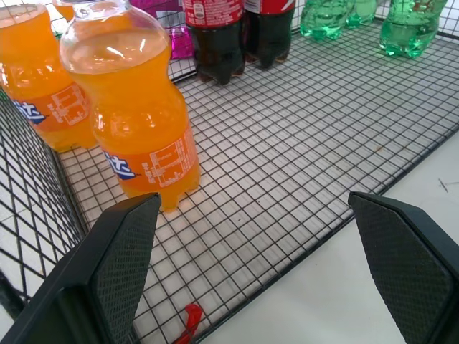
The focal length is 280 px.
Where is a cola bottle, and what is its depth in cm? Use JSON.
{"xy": [214, 21], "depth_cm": 28.0}
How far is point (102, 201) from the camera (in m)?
0.244
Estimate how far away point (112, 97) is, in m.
0.157
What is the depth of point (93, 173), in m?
0.265
